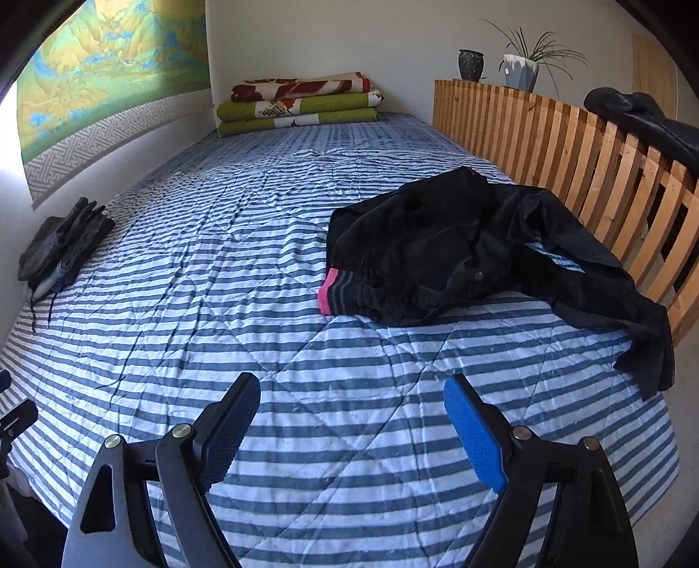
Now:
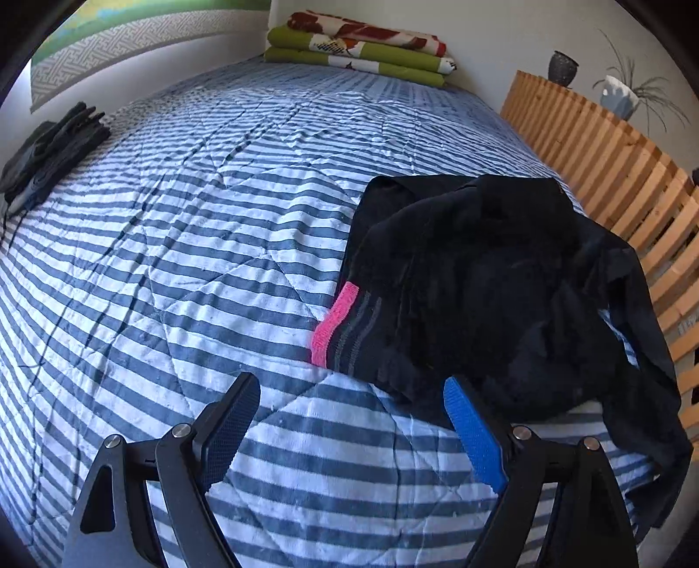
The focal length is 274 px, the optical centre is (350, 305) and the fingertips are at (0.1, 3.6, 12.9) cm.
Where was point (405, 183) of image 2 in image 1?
[355, 208]
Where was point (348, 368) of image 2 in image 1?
[342, 311]
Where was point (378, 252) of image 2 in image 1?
[345, 250]
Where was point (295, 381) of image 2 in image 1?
[314, 325]
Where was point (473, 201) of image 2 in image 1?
[398, 203]
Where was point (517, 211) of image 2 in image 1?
[434, 200]
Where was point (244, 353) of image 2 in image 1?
[282, 320]
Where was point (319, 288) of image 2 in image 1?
[316, 279]
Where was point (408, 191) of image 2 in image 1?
[358, 213]
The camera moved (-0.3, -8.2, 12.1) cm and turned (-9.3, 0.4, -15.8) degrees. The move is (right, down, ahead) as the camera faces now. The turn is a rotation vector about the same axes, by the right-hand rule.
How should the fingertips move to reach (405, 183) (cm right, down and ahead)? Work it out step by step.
In image 1: (355, 208)
Lens distortion: too large to triangulate
Depth by eye ≈ 28.1 cm
Right of the camera ≈ 6.2 cm
Down from the camera ≈ -13.7 cm
Offset = (right, down, depth) - fingertips = (6.2, -13.7, 28.1) - (0.1, 3.6, 12.9) = (6.1, -17.3, 15.2) cm
Between the fingers? no
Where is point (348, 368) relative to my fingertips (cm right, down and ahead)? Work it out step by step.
In image 1: (342, 311)
Lens distortion: small
Without the rotation = (342, 311) rotated by (9.3, -0.4, 15.8) degrees = (345, 264)
Disparity in y = 264 - 368 = -104 px
Pixels from centre = 264 - 305 = -41 px
Depth = (focal length * move down - pixels from centre * move ahead) / disparity = (274 * (-8.2) - (-41) * 12.1) / (-104) = (-2246.8 - (-496.1)) / (-104) = -1750.7 / (-104) = 16.8 cm
Right of the camera = (x - centre x) * depth / focal length = (348 - 350) * 16.8 / 274 = -0.1 cm
Down from the camera = (y - centre y) * depth / focal length = (368 - 305) * 16.8 / 274 = 3.9 cm
Offset = (right, down, depth) - fingertips = (-0.1, 3.9, 16.8) - (0.1, 3.6, 12.9) = (-0.2, 0.3, 3.9) cm
Between the fingers? no
